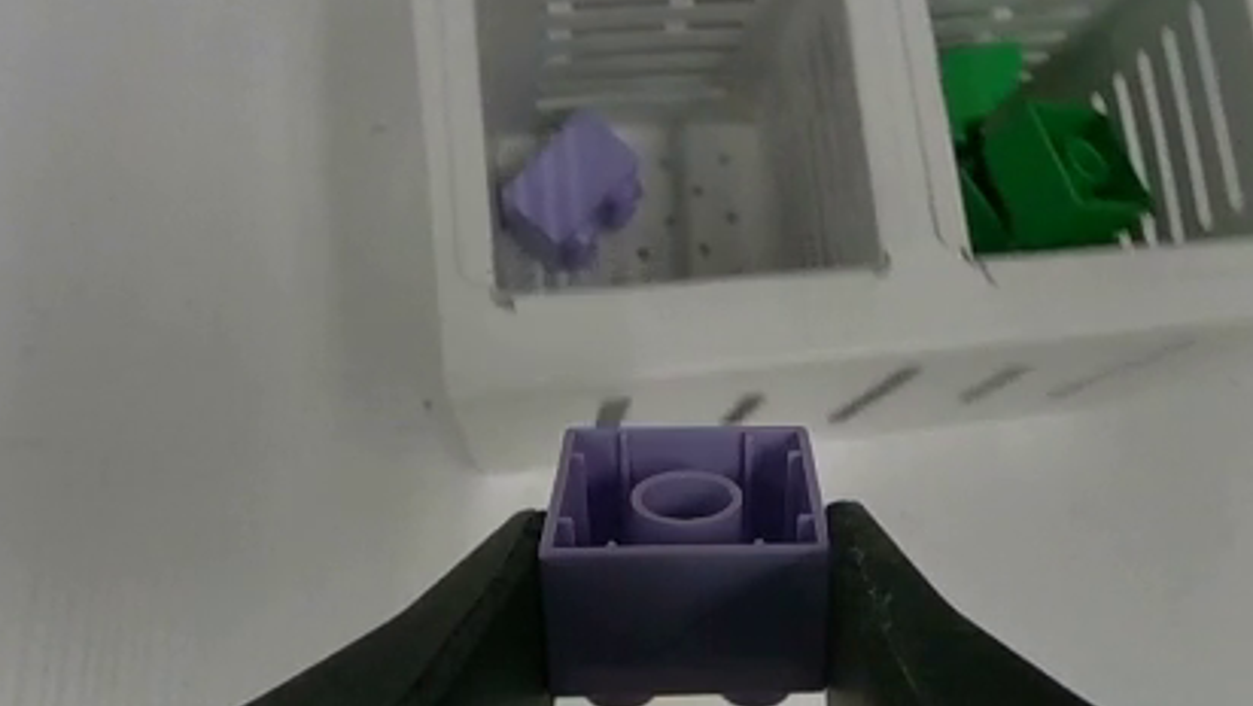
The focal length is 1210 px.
Point to a purple brick, then give the depth in cm.
Answer: (685, 549), 13.2 cm
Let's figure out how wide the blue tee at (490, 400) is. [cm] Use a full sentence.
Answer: I can't tell, because I don't see any blue tee.
Can the camera see the lavender brick right now? Write 1 for yes and 0 for no.
Answer: 1
